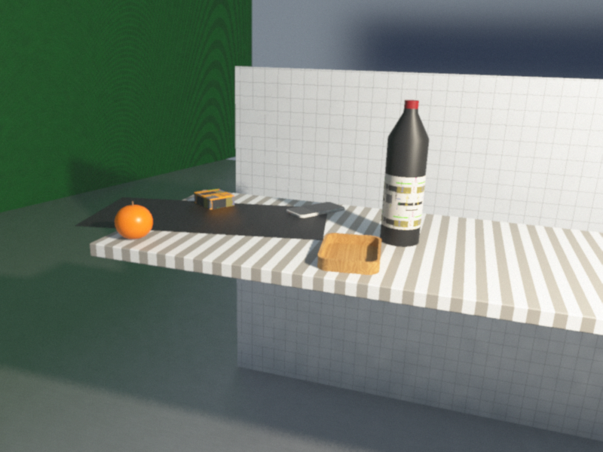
[request] How far does the box seen at (x=214, y=199) lie from the point of view of this shot, in mm?
[reply] 1393 mm.
[request] Hey, which is nearer the camera, the bottle seen at (x=405, y=179) or the phone seen at (x=315, y=209)?
[reply] The bottle.
[request] How far is the tray seen at (x=351, y=251) from me, looking through this camera, in mm?
[reply] 1111 mm.
[request] Any idea how far the box seen at (x=214, y=199) is from point (x=339, y=200), in mm?
[reply] 512 mm.
[request] More than 880 mm between the camera and point (x=339, y=200)?
[reply] Yes.
